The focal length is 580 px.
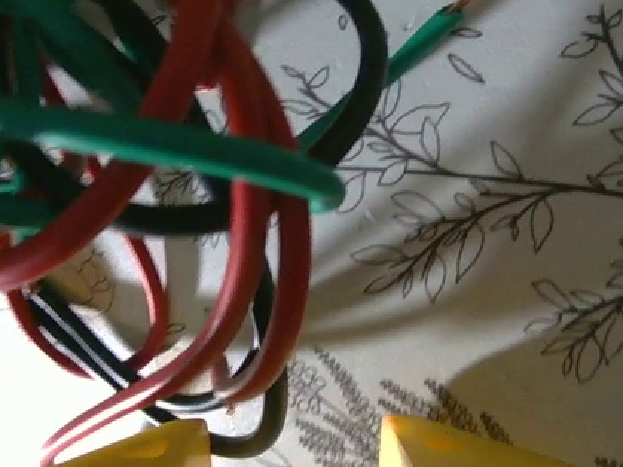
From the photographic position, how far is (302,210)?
6.1 centimetres

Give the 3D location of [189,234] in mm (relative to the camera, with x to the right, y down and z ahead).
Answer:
(-14, 0, 67)

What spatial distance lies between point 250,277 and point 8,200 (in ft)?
0.088

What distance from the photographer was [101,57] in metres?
0.061

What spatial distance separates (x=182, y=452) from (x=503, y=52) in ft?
0.220

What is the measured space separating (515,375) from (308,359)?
0.107ft

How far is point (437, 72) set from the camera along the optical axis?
7.8cm

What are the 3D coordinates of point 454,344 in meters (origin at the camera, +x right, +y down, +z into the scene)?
(0.021, 0.016, 0.088)

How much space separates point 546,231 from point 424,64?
0.090ft

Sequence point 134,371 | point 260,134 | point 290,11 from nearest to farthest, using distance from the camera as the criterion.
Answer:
point 260,134
point 290,11
point 134,371

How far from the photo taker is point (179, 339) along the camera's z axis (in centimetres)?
10.7

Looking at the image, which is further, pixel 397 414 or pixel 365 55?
pixel 397 414

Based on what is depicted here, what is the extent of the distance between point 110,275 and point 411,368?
58 millimetres

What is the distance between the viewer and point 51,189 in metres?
0.063

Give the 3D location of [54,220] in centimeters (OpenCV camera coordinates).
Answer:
(-2.6, -0.1, 5.8)

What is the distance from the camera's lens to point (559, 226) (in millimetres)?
78

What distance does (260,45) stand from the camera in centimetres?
8.6

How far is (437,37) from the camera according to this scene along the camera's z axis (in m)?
0.077

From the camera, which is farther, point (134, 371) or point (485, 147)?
point (134, 371)

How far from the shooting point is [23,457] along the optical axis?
0.136 m

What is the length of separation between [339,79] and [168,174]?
0.035m

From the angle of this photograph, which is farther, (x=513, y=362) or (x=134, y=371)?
(x=134, y=371)

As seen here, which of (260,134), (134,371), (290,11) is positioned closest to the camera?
(260,134)
